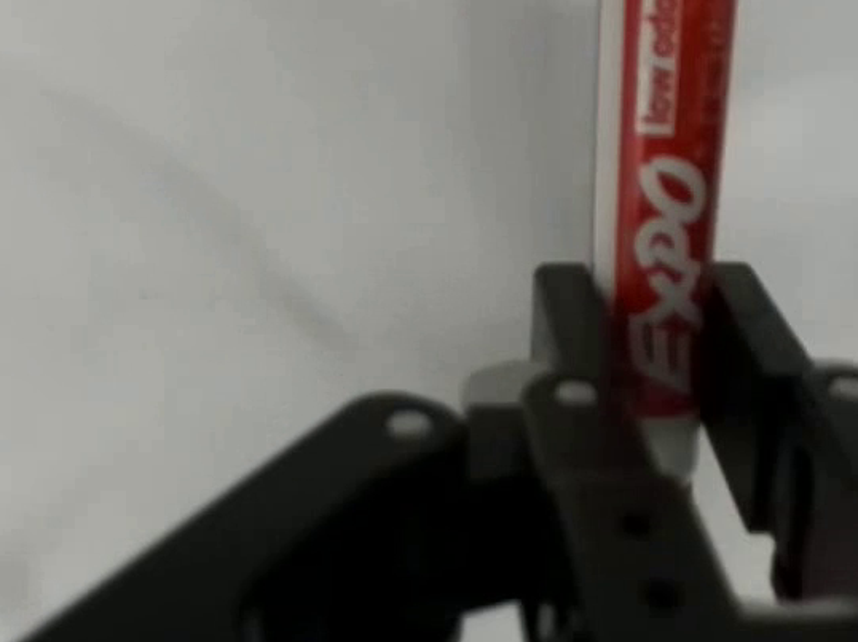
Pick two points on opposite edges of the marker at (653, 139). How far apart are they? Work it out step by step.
Real size ≈ 1.6 cm
Opposite edges: (597, 135), (722, 145)
Size in pixels = √((722 − 597)² + (145 − 135)²) = 125 px
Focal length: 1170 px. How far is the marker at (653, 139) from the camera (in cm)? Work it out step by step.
Depth = focal length × real size ÷ size in pixels = 1170 × 1.6 ÷ 125 = 15.0 cm
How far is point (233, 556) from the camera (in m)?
0.100
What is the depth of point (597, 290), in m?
0.156
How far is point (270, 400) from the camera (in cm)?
25.7
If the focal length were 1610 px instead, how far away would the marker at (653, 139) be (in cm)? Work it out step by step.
Depth = focal length × real size ÷ size in pixels = 1610 × 1.6 ÷ 125 = 20.6 cm
